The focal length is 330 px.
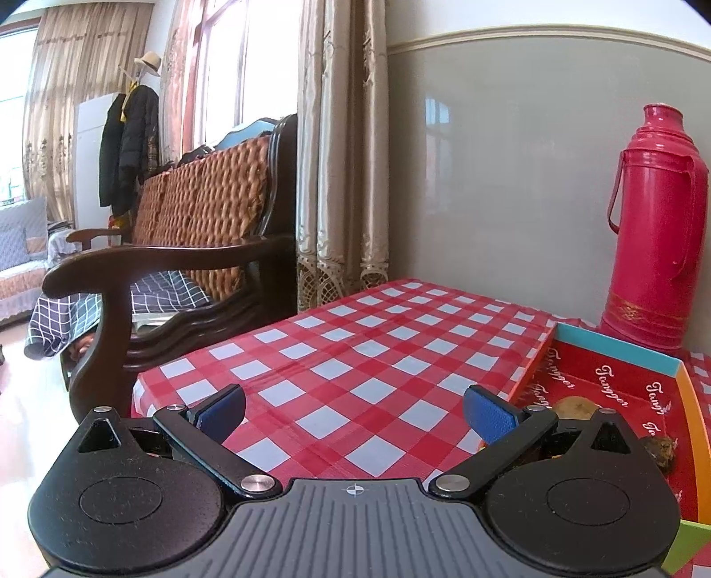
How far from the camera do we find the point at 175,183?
4.005ft

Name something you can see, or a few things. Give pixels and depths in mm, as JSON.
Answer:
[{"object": "open red box", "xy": [622, 351], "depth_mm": 266}]

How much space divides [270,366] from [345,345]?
9.1 centimetres

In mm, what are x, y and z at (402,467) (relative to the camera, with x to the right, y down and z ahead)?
(33, 111, 211)

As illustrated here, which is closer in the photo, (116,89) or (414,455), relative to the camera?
(414,455)

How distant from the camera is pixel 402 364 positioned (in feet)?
1.143

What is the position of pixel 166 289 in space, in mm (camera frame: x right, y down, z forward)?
(-576, -55, 895)

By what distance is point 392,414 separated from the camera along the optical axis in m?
0.268

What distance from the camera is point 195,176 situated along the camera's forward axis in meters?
1.077

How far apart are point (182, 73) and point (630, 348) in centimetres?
216.9

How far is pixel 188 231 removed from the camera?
1.048m

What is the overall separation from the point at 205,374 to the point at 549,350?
371 mm

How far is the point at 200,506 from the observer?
5.0 cm

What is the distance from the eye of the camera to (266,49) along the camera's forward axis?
3.303 feet

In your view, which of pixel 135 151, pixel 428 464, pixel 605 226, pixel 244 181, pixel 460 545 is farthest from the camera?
pixel 135 151

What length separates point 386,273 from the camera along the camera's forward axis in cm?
70.6

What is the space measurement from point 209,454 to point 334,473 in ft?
0.519

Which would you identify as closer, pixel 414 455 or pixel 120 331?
pixel 414 455
